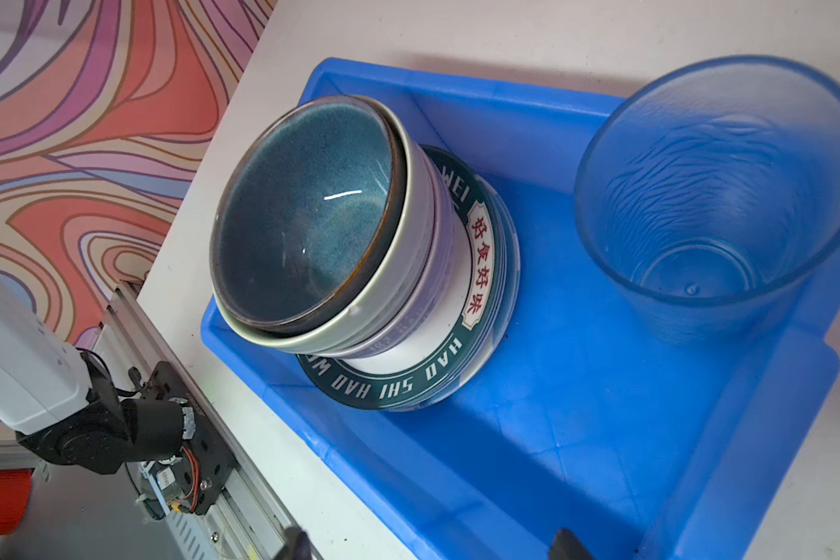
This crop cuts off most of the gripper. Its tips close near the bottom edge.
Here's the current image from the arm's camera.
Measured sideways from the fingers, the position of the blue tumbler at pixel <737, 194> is 6.3 in right.
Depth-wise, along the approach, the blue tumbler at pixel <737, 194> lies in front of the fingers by 5.8 in.
